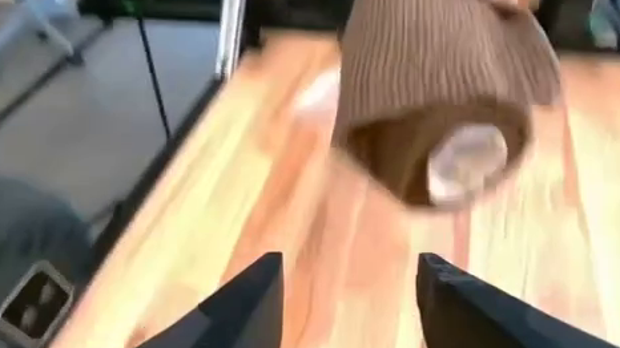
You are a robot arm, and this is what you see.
Q: depth from camera for the point at column 238, row 61
Answer in a sentence.
A: The point at column 238, row 61 appears at a camera distance of 52.2 cm.
Q: Looking at this photo, what's the depth of the point at column 192, row 197? Answer in a sentence.
A: As far as I can tell, the point at column 192, row 197 is 37.4 cm from the camera.
Q: What's farther from the viewpoint: the point at column 28, row 122 or the point at column 244, row 245? Answer in a sentence.
A: When the point at column 28, row 122 and the point at column 244, row 245 are compared by camera distance, the farther is the point at column 28, row 122.
Q: Order the point at column 382, row 303 and the point at column 19, row 206 by distance to the camera: which is closest? Answer in a sentence.
A: The point at column 382, row 303 and the point at column 19, row 206 differ in depth, and the closer of them is the point at column 382, row 303.
Q: what is distance of the point at column 21, row 94 to the camera
Answer in a sentence.
A: The camera is separated from the point at column 21, row 94 by 184.5 cm.
Q: Quick check: how far is the point at column 238, row 61 from the point at column 21, row 94? Answer in a sentence.
A: The real-world distance between the point at column 238, row 61 and the point at column 21, row 94 is approximately 176.0 cm.
Q: how far is it the point at column 244, row 245 to the point at column 28, row 122
Answer in a sentence.
A: The distance separating the point at column 244, row 245 and the point at column 28, row 122 is roughly 176.6 cm.
